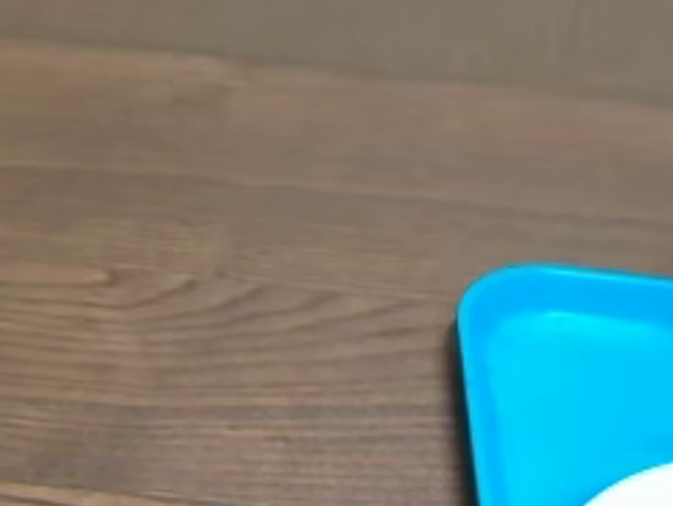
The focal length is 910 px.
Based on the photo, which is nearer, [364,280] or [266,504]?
[266,504]

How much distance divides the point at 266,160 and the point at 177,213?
2.99 inches

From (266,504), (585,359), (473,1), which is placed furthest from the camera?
(473,1)

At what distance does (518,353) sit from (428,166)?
158mm

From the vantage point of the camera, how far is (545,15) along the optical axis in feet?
1.946

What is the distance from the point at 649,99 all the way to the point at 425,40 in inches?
6.23

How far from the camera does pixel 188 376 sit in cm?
34.9

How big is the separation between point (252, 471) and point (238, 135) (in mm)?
250

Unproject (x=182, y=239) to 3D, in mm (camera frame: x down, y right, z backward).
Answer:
(-7, -73, -425)

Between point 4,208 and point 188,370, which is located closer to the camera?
point 188,370

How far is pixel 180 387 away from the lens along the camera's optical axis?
34.4 centimetres

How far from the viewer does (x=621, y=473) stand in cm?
33.6

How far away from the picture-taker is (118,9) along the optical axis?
1.948ft

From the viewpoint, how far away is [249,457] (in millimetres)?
320

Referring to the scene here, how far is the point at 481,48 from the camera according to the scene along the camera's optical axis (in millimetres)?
606

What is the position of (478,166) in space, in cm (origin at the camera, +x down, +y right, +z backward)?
(-4.9, 7.9, -51.8)

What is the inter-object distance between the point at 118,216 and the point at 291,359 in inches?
4.98

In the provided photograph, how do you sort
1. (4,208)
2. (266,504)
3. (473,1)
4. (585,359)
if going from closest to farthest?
1. (266,504)
2. (585,359)
3. (4,208)
4. (473,1)

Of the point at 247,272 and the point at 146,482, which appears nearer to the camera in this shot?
the point at 146,482

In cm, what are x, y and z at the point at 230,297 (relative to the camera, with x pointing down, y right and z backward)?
(1.9, -4.7, -39.3)

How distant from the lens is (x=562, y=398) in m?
0.364

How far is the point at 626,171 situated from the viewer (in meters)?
0.531
